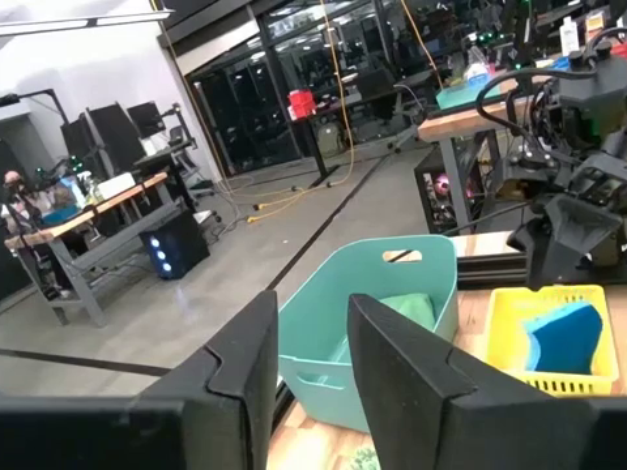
- In the camera's picture, would you move the gripper up or down to point at the blue sponge?
- Down
- Report the distance the blue sponge lies ahead of the fingertips along the gripper's heading. A rough figure will do. Spell it out.
- Two hundred seventy-six millimetres
- Operator check: the blue sponge left or right of TCP?
- Right
